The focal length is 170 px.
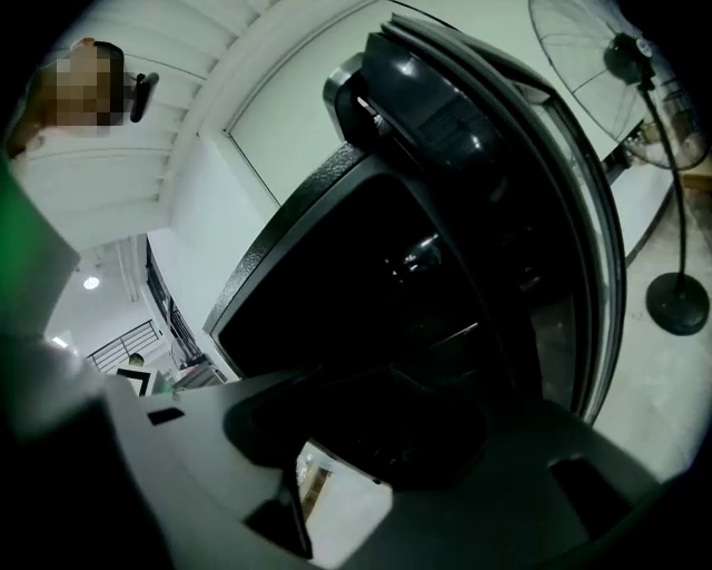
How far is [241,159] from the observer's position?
0.953 meters

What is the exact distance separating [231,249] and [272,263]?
1234 mm

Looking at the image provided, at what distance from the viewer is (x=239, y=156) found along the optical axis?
0.951 metres

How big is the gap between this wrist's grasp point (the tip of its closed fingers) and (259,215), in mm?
1020

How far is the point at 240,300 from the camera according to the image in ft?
0.521

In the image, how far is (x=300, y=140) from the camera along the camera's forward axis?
32.58 inches

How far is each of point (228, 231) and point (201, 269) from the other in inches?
26.72

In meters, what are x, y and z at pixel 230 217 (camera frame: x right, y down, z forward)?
(-0.845, -0.434, 0.946)

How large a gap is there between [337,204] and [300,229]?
3.3 cm

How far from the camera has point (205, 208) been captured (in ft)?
3.319

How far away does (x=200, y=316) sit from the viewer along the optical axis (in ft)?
5.215

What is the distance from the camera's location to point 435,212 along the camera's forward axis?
9.0 cm

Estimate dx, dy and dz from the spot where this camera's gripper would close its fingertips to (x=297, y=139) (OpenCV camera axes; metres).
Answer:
(-0.352, -0.937, 0.724)

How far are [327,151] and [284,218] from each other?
3.253ft

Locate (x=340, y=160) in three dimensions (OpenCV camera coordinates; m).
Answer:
(-0.009, -0.078, 0.094)

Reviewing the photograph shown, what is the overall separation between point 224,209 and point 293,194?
1286mm

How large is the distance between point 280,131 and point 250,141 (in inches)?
11.78

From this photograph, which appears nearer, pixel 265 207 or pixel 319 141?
pixel 319 141

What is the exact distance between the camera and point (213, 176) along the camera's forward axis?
0.889 m

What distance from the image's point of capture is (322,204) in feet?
0.350

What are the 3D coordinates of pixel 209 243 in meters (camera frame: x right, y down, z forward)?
(-1.199, -0.315, 1.109)
